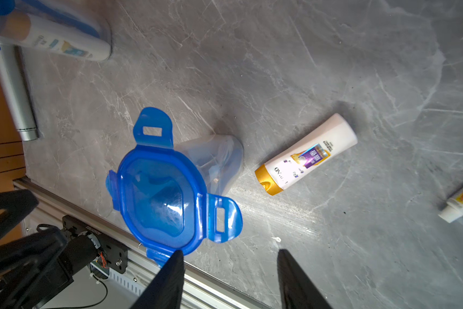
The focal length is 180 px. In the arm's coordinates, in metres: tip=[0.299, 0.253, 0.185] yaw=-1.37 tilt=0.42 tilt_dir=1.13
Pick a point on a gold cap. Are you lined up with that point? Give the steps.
Gold cap: at (264, 177)
Going straight down, the gripper lands at: (246, 227)
Gap right in the image ~ -0.009 m, ignoring height (the point only appears right of the landing spot because of the viewpoint)
Gap up in the image ~ -0.006 m, ignoring height (the point only appears above the landing spot because of the viewpoint)
Image right, in the arm's axes = (cos(yaw), sin(yaw)) = (cos(-1.37), sin(-1.37)) = (0.199, -0.980)
Image up, in the arm's axes = (-sin(yaw), cos(yaw)) = (0.980, 0.199)
Move = gap right * image right + gap up * image up = -0.009 * (0.199, -0.980) + (-0.006) * (0.980, 0.199) = (-0.008, 0.008) m
Goal = tip + move = (0.299, 0.253) + (-0.008, 0.008) = (0.291, 0.261) m
Distance to move = sqrt((-0.008)**2 + 0.008**2) = 0.011 m
Lined up (within 0.02 m)? 0.011 < 0.02, so yes
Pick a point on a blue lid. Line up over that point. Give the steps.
Blue lid: at (163, 202)
Going straight down, the gripper lands at: (246, 227)
Gap right in the image ~ -0.063 m
Gap up in the image ~ 0.009 m
Image right, in the arm's axes = (cos(yaw), sin(yaw)) = (cos(-1.37), sin(-1.37)) = (0.199, -0.980)
Image up, in the arm's axes = (-sin(yaw), cos(yaw)) = (0.980, 0.199)
Move = gap right * image right + gap up * image up = -0.063 * (0.199, -0.980) + 0.009 * (0.980, 0.199) = (-0.004, 0.064) m
Goal = tip + move = (0.299, 0.253) + (-0.004, 0.064) = (0.295, 0.317) m
Distance to move = sqrt((-0.004)**2 + 0.064**2) = 0.064 m
Lined up already (within 0.02 m)? 0.064 >= 0.02, so no
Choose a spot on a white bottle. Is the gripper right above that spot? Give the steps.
White bottle: at (333, 137)
Going straight down, the gripper lands at: (246, 227)
Gap right in the image ~ 0.066 m
Gap up in the image ~ 0.047 m
Image right, in the arm's axes = (cos(yaw), sin(yaw)) = (cos(-1.37), sin(-1.37)) = (0.199, -0.980)
Image up, in the arm's axes = (-sin(yaw), cos(yaw)) = (0.980, 0.199)
Move = gap right * image right + gap up * image up = 0.066 * (0.199, -0.980) + 0.047 * (0.980, 0.199) = (0.059, -0.055) m
Goal = tip + move = (0.299, 0.253) + (0.059, -0.055) = (0.358, 0.198) m
Distance to move = sqrt(0.059**2 + (-0.055)**2) = 0.081 m
Lined up (within 0.02 m)? 0.081 >= 0.02, so no
